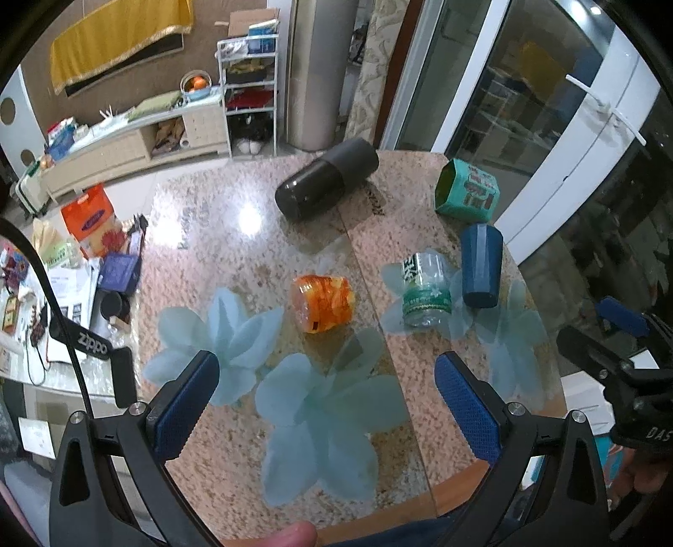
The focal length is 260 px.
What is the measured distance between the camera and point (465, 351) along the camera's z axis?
325 mm

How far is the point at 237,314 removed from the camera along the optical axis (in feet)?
1.023

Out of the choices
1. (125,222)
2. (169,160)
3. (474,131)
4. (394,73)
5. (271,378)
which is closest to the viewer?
(271,378)

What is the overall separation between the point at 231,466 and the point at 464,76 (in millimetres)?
1315

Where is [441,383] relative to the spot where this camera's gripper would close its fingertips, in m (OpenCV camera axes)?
(0.050, 0.013, -0.027)

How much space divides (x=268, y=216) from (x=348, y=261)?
0.143m

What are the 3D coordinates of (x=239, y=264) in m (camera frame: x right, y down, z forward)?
(-0.126, -0.021, 0.344)

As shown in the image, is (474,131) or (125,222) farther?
(474,131)

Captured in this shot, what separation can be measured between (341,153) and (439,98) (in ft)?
4.799

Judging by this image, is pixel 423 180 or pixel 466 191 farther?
pixel 423 180

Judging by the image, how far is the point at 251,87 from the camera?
1.282 metres

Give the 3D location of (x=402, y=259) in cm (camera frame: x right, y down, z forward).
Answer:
(10.9, -3.1, 38.2)

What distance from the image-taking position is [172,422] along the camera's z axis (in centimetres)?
6.4

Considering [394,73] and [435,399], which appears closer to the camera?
[435,399]

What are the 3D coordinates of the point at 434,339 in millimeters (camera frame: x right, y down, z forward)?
(142, 82, 329)

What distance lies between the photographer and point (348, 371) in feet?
0.975

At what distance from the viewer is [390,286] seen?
0.358 m

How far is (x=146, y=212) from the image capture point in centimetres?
125.4

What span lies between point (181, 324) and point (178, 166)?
1674 millimetres

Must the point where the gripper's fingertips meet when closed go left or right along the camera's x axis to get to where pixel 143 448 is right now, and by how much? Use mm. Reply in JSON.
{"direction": "left", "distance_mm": 52}

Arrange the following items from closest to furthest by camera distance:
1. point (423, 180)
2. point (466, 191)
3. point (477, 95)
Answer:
point (466, 191) → point (423, 180) → point (477, 95)

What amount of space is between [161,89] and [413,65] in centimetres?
166.1

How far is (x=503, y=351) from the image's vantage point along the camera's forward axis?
13.02 inches

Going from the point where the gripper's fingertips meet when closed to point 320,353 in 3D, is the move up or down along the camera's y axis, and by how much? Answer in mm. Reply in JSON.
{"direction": "down", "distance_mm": 54}

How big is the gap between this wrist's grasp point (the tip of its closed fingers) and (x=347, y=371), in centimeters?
18.4

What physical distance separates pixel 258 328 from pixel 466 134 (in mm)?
2135

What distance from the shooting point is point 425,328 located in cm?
33.4
